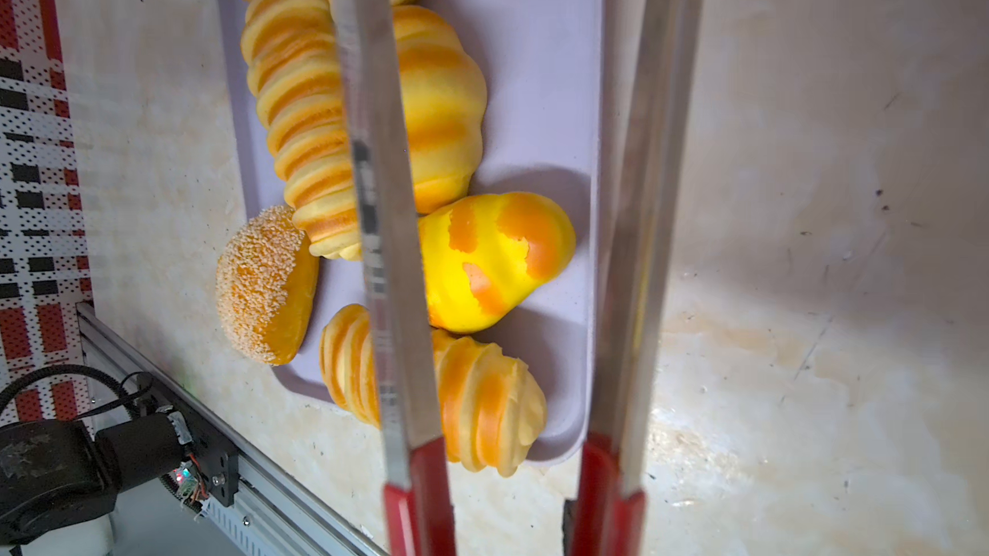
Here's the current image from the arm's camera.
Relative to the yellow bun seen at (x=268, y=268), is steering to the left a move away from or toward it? toward
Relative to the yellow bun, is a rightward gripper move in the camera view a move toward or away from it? away from
